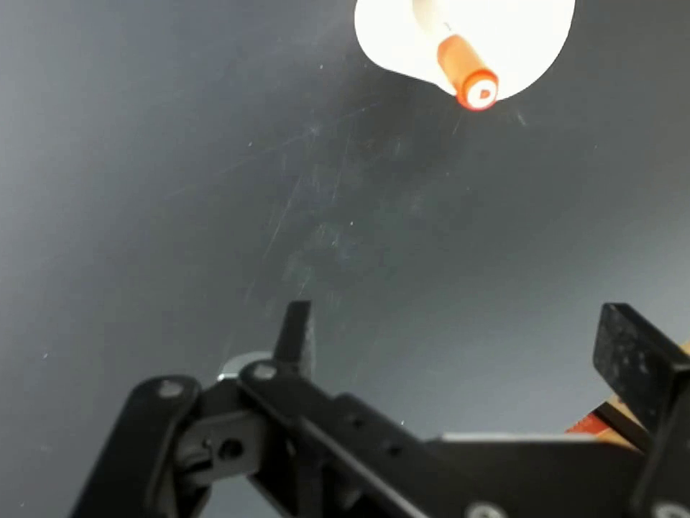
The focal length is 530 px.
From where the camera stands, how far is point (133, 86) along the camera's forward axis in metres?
0.303

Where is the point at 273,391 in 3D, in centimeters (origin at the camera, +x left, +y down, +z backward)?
(1.5, 2.7, -10.9)

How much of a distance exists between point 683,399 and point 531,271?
35.4 centimetres

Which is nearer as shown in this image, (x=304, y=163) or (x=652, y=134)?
(x=304, y=163)

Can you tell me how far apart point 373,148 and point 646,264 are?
0.297 m

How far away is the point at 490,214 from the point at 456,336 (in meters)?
0.104

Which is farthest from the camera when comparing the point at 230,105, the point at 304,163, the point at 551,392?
the point at 551,392

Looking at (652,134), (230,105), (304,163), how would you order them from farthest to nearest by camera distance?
1. (652,134)
2. (304,163)
3. (230,105)

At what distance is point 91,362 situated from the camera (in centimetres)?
34.6

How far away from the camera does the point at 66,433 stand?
1.165ft

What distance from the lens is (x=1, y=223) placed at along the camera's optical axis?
0.304 metres

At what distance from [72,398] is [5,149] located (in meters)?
0.161

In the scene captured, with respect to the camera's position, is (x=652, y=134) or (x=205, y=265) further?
(x=652, y=134)

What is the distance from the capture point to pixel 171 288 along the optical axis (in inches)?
13.66

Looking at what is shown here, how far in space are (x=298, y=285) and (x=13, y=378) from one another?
18.6 cm

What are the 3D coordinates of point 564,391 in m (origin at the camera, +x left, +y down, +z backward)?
(-0.209, 0.127, -0.497)

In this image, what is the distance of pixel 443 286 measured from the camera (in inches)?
16.35

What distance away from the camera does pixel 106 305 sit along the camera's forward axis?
0.337 meters

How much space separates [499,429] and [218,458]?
424 millimetres

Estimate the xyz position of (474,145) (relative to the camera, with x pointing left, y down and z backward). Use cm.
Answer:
(-9.5, -8.3, -38.4)

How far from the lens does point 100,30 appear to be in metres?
0.290

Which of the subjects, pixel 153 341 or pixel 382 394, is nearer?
pixel 153 341

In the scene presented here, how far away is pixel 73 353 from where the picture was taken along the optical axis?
0.340 metres
